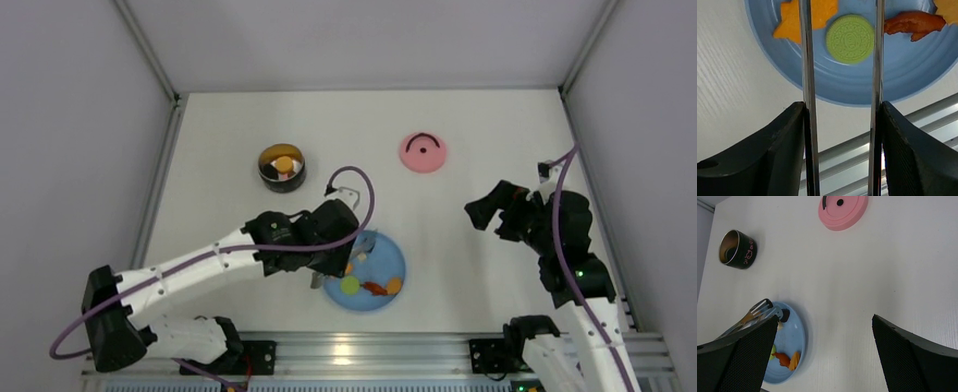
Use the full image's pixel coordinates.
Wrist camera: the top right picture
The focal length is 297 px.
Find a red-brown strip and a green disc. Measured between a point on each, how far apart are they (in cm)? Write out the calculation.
Red-brown strip: pixel (913, 24), depth: about 25.6 cm
Green disc: pixel (850, 38), depth: about 26.4 cm
Gap in the image plane: about 5.6 cm
Depth gap = 26.4 - 25.6 = 0.8 cm
Distance = sqrt(gap in the image plane^2 + depth gap^2) = sqrt(5.6^2 + 0.8^2) = 5.7 cm
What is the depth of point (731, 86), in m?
0.281
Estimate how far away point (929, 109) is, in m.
0.309
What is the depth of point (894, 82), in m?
0.281
